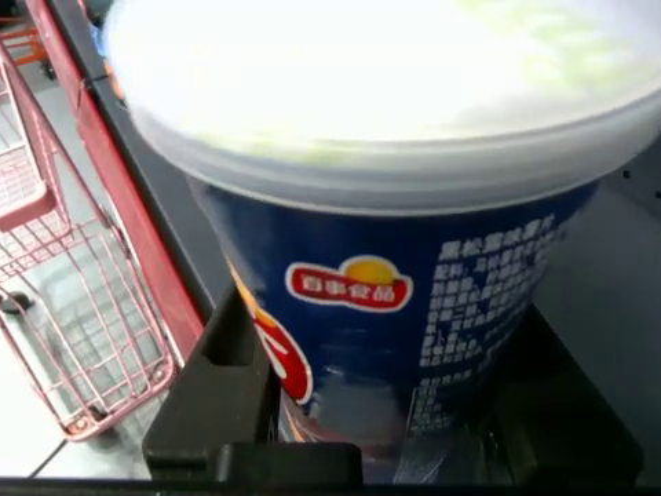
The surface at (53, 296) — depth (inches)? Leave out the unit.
51.6
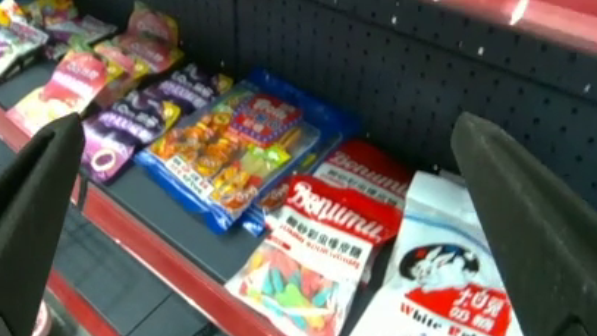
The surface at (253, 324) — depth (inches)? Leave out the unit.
19.3
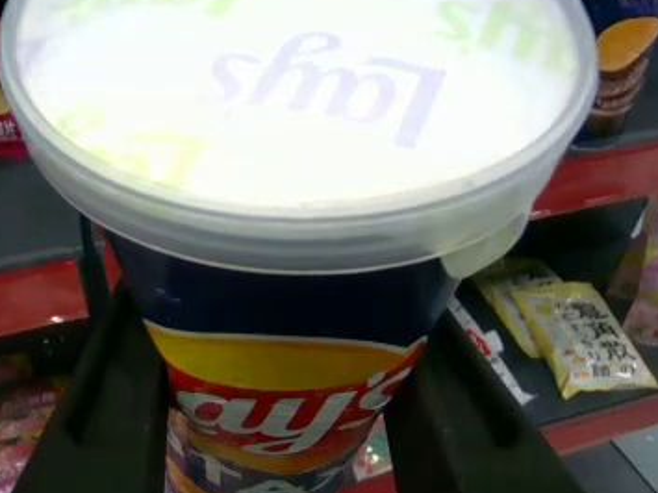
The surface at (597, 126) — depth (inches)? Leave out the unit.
19.3
